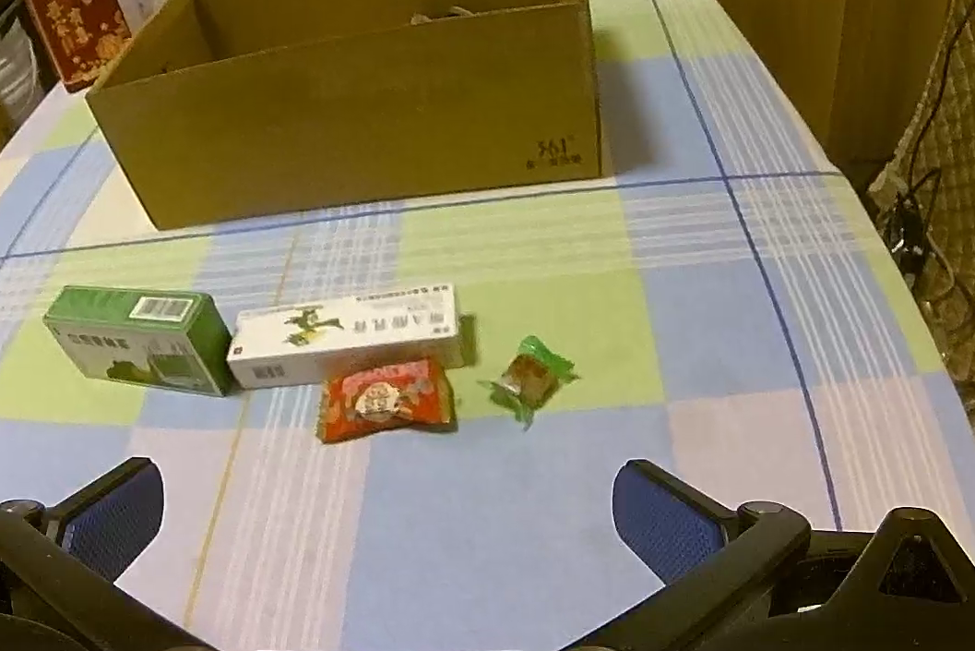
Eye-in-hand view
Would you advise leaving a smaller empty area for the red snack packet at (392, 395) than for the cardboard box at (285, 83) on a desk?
yes
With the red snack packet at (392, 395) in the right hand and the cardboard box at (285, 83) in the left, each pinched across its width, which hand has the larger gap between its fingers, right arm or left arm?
left arm
